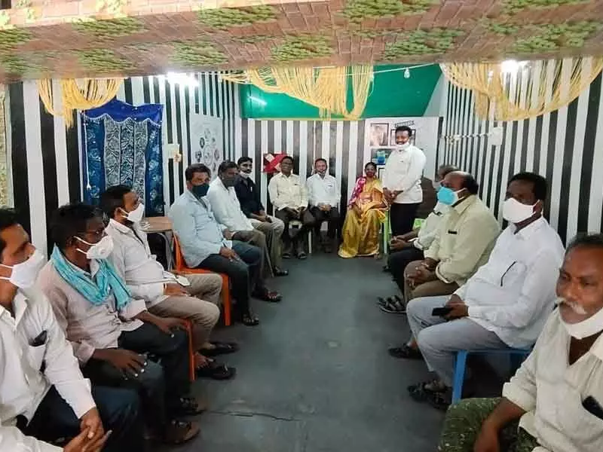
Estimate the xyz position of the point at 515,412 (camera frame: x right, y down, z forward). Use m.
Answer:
(0.76, 0.66, 1.64)

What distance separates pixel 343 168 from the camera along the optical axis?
23.2ft

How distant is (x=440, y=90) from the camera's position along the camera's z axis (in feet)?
22.2

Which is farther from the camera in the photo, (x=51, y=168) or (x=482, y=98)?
(x=482, y=98)

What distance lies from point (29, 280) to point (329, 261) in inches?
176

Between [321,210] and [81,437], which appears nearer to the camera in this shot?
[81,437]

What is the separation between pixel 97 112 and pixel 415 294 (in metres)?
3.10

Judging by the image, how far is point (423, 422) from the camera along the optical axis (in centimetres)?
245

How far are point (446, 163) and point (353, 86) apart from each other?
9.57 ft

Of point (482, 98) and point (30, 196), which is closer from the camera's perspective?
point (30, 196)

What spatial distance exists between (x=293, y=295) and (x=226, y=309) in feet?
3.17

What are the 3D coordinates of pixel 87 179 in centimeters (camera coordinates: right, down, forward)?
(-186, -40, 391)

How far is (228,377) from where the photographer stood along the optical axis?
287 centimetres

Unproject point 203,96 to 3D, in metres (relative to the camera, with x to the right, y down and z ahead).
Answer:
(-1.36, -1.79, 6.25)

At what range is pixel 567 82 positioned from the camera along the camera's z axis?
2697mm

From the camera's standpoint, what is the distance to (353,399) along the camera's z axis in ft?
8.74

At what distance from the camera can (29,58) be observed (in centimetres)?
202

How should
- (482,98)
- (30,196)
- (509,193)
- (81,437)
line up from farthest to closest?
(482,98) > (30,196) > (509,193) > (81,437)

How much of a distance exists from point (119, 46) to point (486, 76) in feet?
7.56

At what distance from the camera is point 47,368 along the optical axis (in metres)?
1.69

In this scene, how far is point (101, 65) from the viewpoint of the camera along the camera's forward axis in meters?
2.21

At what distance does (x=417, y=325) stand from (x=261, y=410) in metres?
1.10

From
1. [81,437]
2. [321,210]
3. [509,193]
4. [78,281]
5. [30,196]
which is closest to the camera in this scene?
[81,437]
